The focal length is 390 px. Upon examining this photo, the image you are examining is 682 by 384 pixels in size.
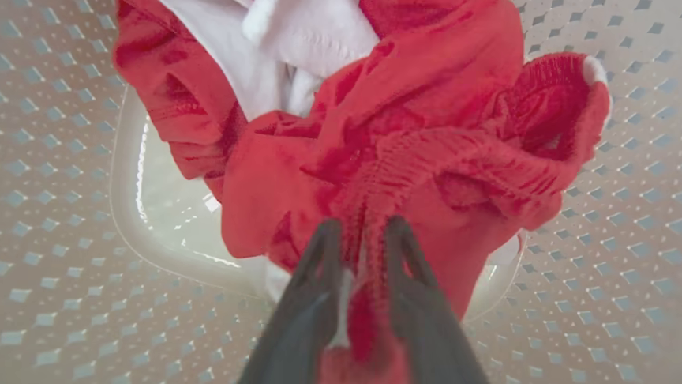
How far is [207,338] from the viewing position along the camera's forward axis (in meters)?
0.194

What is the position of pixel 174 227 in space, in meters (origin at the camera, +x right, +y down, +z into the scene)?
(-0.102, 0.022, 0.245)

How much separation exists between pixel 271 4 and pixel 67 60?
0.094 m

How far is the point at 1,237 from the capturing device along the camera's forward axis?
153 mm

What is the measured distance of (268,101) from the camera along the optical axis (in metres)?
0.184

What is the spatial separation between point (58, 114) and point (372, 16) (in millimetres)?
144

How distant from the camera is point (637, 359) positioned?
0.155m

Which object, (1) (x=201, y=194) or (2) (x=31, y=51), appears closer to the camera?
(2) (x=31, y=51)

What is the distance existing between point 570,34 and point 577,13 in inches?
0.54

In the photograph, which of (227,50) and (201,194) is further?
(201,194)

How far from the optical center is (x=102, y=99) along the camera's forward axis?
0.653ft

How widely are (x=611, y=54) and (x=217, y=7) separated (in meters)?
0.197

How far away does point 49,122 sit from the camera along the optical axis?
0.173m

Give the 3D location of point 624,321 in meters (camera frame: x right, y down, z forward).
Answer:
(0.136, 0.062, 0.170)

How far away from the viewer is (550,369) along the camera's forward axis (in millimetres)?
186

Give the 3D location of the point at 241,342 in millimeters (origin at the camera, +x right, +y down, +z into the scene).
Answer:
(-51, 77, 200)

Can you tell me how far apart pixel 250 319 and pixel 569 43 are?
236 mm

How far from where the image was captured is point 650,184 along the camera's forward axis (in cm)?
17.6

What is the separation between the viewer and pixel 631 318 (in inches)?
6.60

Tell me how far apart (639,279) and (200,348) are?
21.3cm
